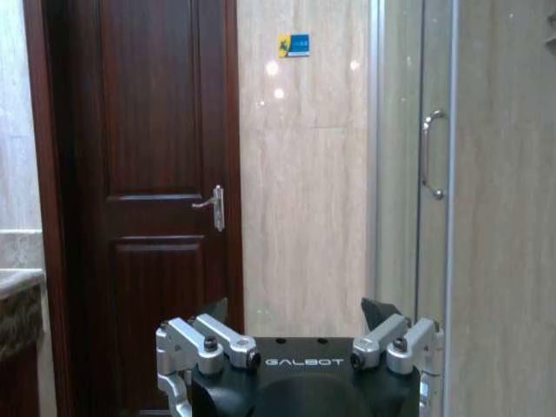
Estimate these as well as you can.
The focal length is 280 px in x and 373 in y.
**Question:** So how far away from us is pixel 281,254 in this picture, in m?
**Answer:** Pixel 281,254 sits about 1.155 meters away.

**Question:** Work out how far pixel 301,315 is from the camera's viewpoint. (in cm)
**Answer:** Close to 116.8 centimeters.

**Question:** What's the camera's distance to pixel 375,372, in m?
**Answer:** Its depth is about 0.126 meters.

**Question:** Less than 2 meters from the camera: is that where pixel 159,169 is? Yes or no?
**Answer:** yes

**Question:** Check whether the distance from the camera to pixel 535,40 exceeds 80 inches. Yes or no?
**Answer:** no

